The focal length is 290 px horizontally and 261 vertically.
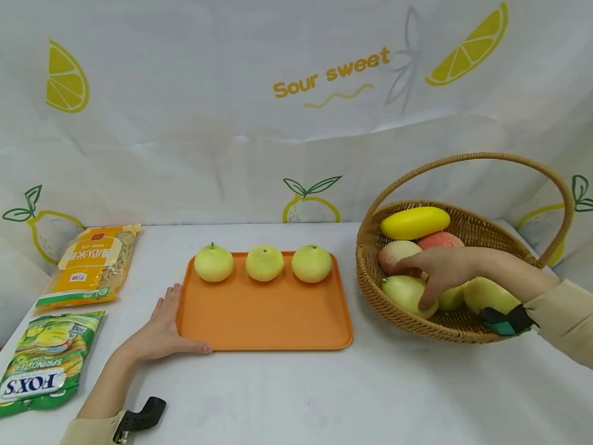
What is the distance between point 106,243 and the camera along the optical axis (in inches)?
22.54

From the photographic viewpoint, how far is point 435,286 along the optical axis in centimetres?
41.7

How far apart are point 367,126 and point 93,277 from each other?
1.936ft

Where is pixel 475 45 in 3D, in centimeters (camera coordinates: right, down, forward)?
(26.2, -29.0, 46.0)

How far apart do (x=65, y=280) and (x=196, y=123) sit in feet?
1.353

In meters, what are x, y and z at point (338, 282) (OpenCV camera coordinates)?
(0.077, 0.126, 0.558)

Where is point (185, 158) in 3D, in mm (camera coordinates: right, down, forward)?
(-215, -137, 537)

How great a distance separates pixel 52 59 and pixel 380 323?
26.56 inches

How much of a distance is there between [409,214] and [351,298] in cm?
20.0

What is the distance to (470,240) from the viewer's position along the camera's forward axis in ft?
1.881

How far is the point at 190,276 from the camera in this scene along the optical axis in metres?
0.554

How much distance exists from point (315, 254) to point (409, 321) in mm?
185

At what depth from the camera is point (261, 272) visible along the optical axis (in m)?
0.523

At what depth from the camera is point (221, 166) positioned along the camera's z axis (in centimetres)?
55.3

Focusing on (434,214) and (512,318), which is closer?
(512,318)

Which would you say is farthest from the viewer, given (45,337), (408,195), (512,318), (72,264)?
(408,195)

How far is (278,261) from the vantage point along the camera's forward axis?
0.530 m

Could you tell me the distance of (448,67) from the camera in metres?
0.477

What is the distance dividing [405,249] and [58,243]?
0.730 meters

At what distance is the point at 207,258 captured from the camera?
1.666ft

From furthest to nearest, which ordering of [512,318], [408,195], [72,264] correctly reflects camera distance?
[408,195]
[72,264]
[512,318]

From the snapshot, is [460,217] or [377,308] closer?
[377,308]

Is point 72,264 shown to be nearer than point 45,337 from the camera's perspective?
No
